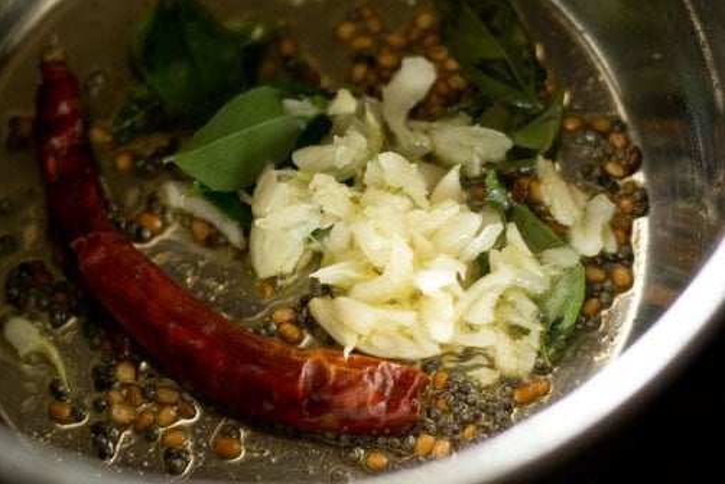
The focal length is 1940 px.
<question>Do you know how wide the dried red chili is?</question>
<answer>1.2cm.</answer>
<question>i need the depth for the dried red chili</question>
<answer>31.8cm.</answer>
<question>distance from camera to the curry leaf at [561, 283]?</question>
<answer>32.2cm.</answer>
